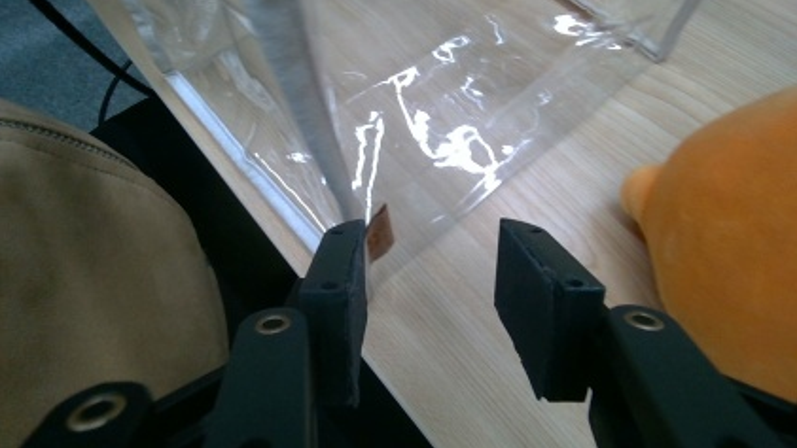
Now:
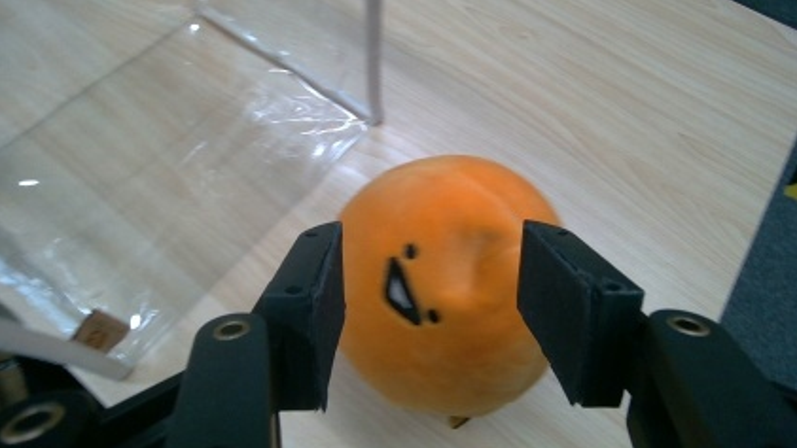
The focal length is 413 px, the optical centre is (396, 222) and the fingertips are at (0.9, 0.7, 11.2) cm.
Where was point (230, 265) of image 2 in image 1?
[485, 198]
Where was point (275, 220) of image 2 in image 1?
[537, 154]
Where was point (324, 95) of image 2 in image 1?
[603, 28]
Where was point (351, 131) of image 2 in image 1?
[626, 65]
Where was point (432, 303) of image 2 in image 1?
out of view
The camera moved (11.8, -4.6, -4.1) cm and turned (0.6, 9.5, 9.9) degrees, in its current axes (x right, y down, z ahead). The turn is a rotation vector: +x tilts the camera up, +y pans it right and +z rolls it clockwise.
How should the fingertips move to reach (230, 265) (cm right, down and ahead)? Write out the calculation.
In image 1: (485, 198)
Lens distortion: small
Corrected for the turn = (485, 198) rotated by (-0.6, -9.5, -9.9) degrees = (411, 194)
Shift in x = 411 − 230 = 181 px
Pixels from centre = 411 − 396 = 15 px
Depth = (focal length × move right − pixels from centre × move ahead) ÷ shift = (413 × 11.8 − 15 × (-4.1)) ÷ 181 = (4873.4 − (-61.5)) ÷ 181 = 4934.9 ÷ 181 = 27.3 cm
Right of the camera = (x − centre x) × depth ÷ focal length = (230 − 396) × 27.3 ÷ 413 = -11.0 cm
Down from the camera = (y − centre y) × depth ÷ focal length = (265 − 222) × 27.3 ÷ 413 = 2.8 cm
From the fingertips = (right, down, depth) − fingertips = (-11.0, 2.8, 27.3) − (0.9, 0.7, 11.2) = (-11.9, 2.1, 16.1) cm
Would closing now pinch that exact spot? no
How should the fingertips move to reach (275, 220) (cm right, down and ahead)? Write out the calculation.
In image 1: (537, 154)
Lens distortion: small
Corrected for the turn = (537, 154) rotated by (-0.6, -9.5, -9.9) degrees = (451, 144)
Shift in x = 451 − 275 = 176 px
Pixels from centre = 451 − 396 = 55 px
Depth = (focal length × move right − pixels from centre × move ahead) ÷ shift = (413 × 11.8 − 55 × (-4.1)) ÷ 176 = (4873.4 − (-225.5)) ÷ 176 = 5098.9 ÷ 176 = 29.0 cm
Right of the camera = (x − centre x) × depth ÷ focal length = (275 − 396) × 29.0 ÷ 413 = -8.5 cm
Down from the camera = (y − centre y) × depth ÷ focal length = (220 − 222) × 29.0 ÷ 413 = -0.1 cm
From the fingertips = (right, down, depth) − fingertips = (-8.5, -0.1, 29.0) − (0.9, 0.7, 11.2) = (-9.4, -0.8, 17.8) cm
Would closing now pinch that exact spot? no
